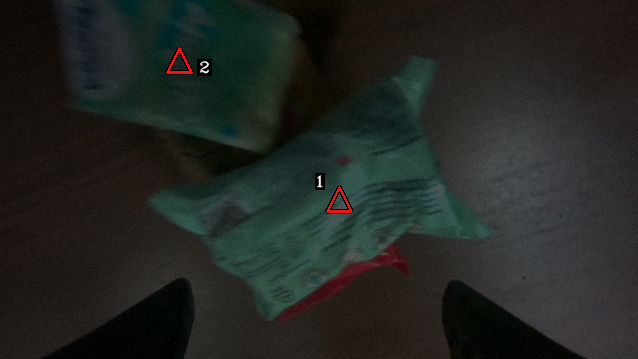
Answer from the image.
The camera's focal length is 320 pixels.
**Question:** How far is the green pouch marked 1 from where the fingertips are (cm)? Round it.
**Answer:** 4 centimetres.

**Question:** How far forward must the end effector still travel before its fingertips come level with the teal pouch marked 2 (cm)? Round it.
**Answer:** 4 centimetres.

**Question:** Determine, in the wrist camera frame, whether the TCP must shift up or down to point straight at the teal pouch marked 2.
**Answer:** Up.

